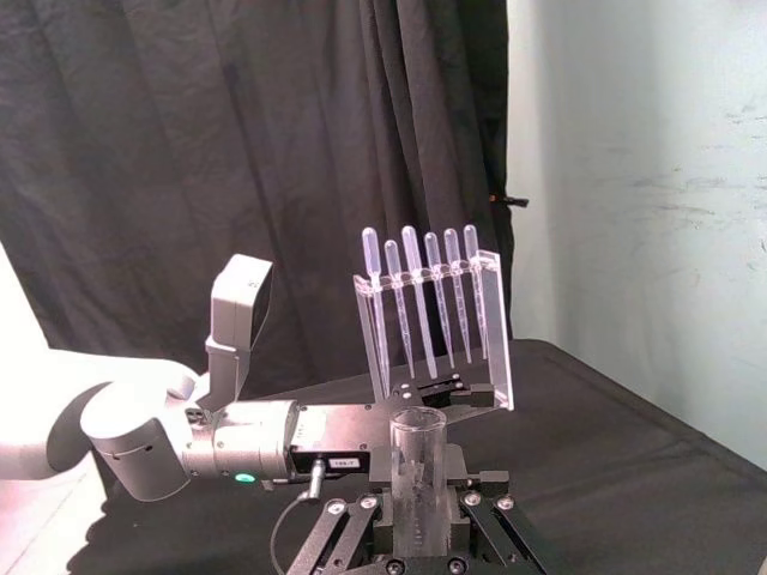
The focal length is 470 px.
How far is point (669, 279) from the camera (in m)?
0.837
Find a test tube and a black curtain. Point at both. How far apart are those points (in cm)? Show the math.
Test tube: pixel (421, 461), depth ~ 14.6 cm
Black curtain: pixel (181, 181), depth ~ 113.3 cm
Gap across the image ~ 59.7 cm
Depth gap = 113.3 - 14.6 = 98.7 cm
Straight-line distance = sqrt(gap across the image**2 + depth gap**2) = sqrt(59.7**2 + 98.7**2) = 115.4 cm
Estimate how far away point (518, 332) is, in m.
1.546
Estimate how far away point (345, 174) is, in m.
1.094
